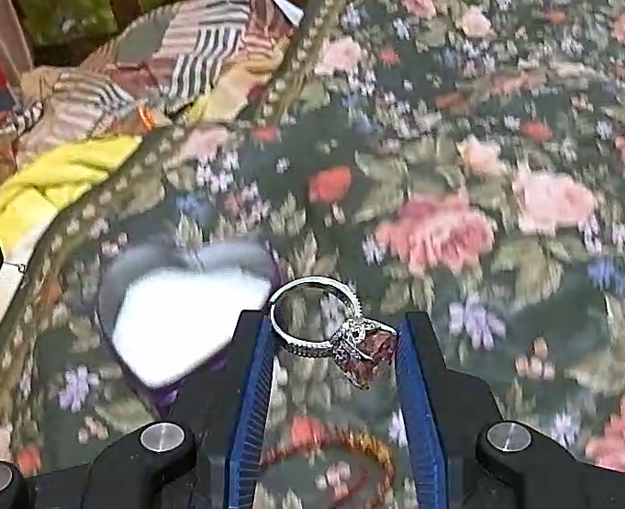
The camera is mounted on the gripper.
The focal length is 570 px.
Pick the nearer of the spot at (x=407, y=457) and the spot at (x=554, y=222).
The spot at (x=407, y=457)

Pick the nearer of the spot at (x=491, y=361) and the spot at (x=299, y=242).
The spot at (x=491, y=361)

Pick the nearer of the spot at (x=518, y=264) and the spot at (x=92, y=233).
The spot at (x=518, y=264)

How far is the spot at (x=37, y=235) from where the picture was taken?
Approximately 16 in

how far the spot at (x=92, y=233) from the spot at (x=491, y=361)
Approximately 11 in

